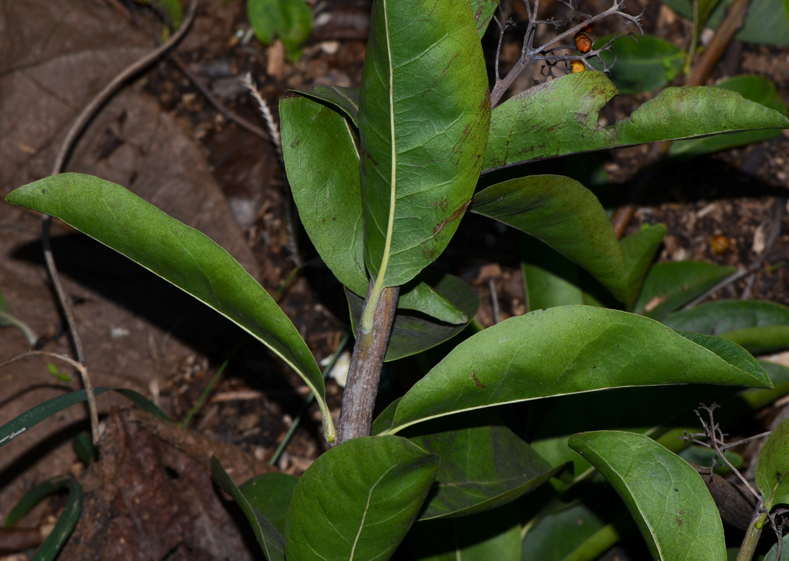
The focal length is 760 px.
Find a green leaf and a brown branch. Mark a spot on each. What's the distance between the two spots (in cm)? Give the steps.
Green leaf: at (566, 363), depth ≈ 22.3 cm
Brown branch: at (366, 368), depth ≈ 24.2 cm
Difference across the image ≈ 6.0 cm
Depth difference = 24.2 - 22.3 = 1.9 cm
Total distance = sqrt(difference across the image^2 + depth difference^2) = sqrt(6.0^2 + 1.9^2) = 6.3 cm
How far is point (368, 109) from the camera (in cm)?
20.9
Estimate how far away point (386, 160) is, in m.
0.214
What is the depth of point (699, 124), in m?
0.216
